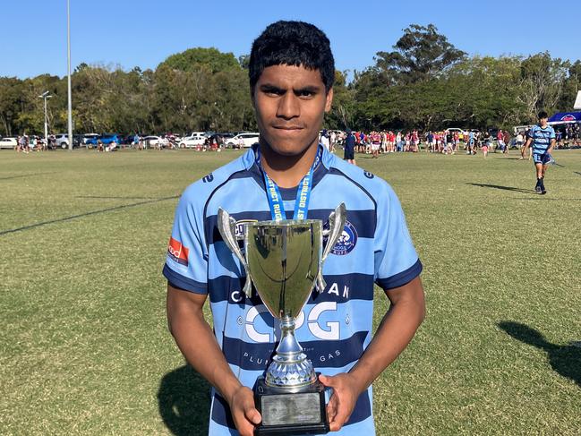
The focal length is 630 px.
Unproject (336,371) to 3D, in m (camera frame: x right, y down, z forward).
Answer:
(0.13, 0.44, 1.79)

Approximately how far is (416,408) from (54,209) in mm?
11208

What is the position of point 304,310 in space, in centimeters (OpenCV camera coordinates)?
(4, 26, 177)

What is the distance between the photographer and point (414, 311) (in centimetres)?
181

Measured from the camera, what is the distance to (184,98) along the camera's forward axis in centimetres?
7069

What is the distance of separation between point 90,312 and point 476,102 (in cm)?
6429

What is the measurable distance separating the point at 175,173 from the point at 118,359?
70.3 ft

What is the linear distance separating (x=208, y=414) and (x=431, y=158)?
35.9 meters

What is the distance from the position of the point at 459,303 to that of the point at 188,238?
4748mm

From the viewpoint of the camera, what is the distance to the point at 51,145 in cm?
6544

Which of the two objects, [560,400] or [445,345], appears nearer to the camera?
[560,400]

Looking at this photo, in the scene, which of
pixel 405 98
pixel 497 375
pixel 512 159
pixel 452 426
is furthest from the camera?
pixel 405 98

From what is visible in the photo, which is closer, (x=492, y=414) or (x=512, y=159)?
(x=492, y=414)

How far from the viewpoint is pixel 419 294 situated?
185cm

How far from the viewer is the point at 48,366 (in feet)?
15.0

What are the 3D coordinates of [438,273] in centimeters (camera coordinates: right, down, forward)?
(170, 64, 727)

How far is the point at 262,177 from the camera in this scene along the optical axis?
1.81m

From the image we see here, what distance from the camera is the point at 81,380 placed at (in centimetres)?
434

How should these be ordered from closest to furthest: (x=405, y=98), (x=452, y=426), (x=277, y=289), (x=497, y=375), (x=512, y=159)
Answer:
1. (x=277, y=289)
2. (x=452, y=426)
3. (x=497, y=375)
4. (x=512, y=159)
5. (x=405, y=98)

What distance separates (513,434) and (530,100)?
7956 cm

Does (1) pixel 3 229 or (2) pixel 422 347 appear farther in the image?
(1) pixel 3 229

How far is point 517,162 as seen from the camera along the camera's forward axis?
31.1 metres

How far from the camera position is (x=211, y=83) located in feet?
232
